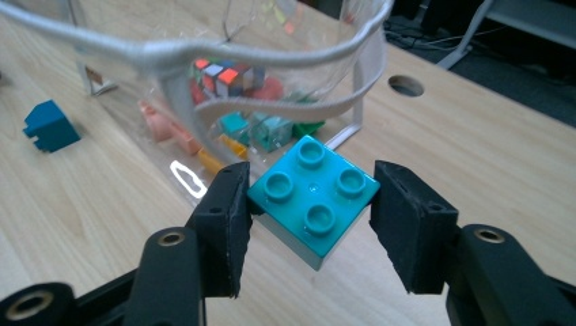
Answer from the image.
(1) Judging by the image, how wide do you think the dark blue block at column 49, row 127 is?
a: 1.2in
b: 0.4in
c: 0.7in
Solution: a: 1.2in
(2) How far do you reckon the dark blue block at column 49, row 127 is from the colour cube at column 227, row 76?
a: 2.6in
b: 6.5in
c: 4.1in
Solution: b: 6.5in
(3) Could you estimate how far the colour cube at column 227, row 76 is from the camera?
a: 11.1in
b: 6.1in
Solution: a: 11.1in
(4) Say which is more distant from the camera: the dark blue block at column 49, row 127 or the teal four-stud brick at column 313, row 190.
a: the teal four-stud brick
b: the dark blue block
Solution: b: the dark blue block
